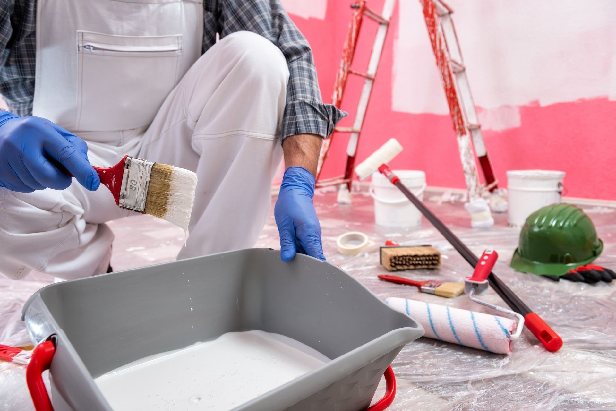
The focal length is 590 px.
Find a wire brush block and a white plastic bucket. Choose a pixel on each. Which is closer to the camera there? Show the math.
Wire brush block: at (409, 257), depth: about 157.1 cm
White plastic bucket: at (396, 200), depth: about 217.7 cm
Comparison: 157.1 < 217.7
Closer to the camera: wire brush block
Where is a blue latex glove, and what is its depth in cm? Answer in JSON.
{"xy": [298, 215], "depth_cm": 108.8}
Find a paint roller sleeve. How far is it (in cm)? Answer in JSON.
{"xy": [460, 325], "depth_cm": 108.8}
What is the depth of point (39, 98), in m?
1.18
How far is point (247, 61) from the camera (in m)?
1.16
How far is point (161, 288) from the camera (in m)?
1.02
